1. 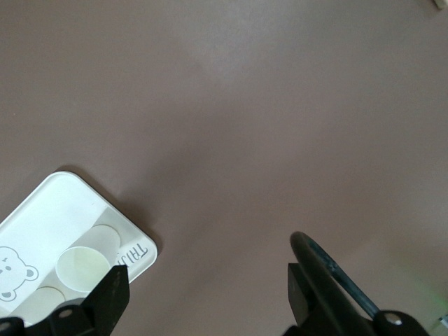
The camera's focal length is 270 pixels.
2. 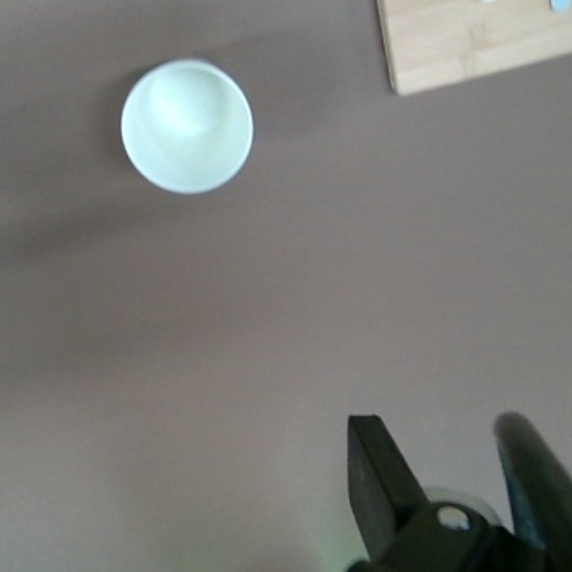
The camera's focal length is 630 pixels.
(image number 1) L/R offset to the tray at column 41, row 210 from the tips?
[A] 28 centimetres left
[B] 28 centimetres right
A
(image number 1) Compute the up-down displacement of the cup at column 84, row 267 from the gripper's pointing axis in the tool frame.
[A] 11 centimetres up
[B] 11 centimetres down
B
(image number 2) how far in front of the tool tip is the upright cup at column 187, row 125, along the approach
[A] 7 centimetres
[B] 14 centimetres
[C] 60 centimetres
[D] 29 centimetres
D
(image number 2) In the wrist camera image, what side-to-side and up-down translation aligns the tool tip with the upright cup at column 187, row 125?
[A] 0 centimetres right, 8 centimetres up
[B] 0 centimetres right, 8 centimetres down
A
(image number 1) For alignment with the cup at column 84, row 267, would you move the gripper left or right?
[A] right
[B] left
B
